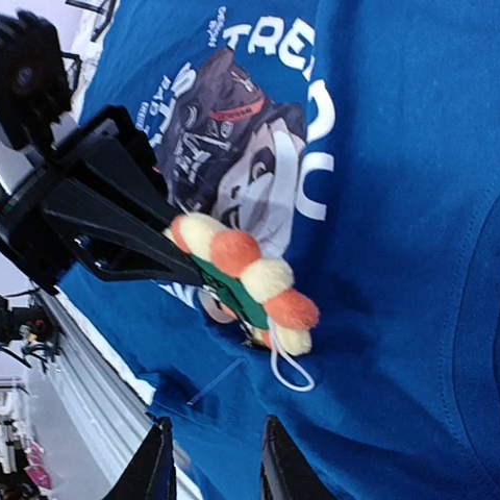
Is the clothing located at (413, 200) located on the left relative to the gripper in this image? No
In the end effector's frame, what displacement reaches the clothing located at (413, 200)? 7.7 centimeters to the right, then 5.3 centimeters up, then 5.6 centimeters forward
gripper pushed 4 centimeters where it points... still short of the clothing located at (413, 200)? Yes
